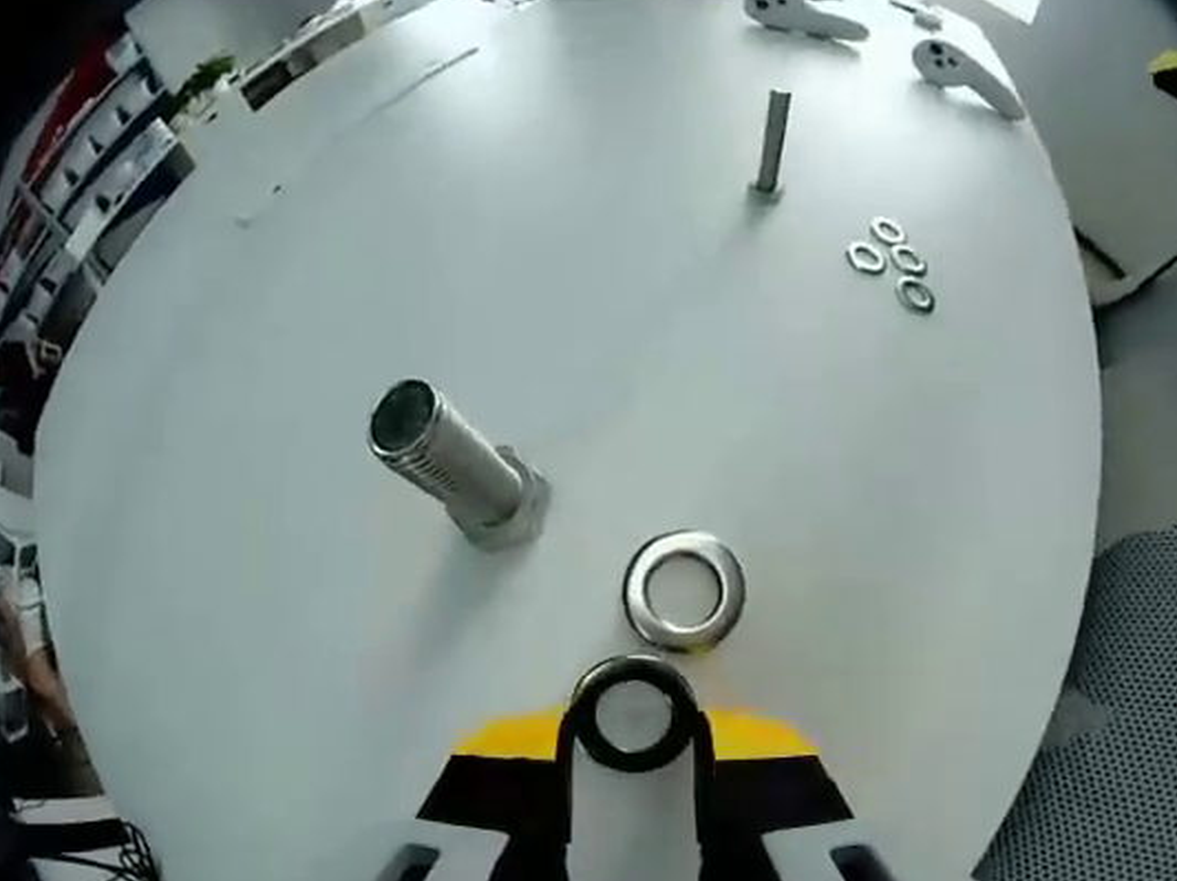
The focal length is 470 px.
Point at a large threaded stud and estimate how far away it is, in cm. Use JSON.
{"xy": [447, 460], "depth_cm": 9.8}
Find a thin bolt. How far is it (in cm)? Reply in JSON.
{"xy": [769, 144], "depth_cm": 15.0}
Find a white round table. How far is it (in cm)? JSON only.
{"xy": [614, 367], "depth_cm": 16.0}
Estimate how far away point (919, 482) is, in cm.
14.1
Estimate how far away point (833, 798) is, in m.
0.065
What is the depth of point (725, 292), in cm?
16.7
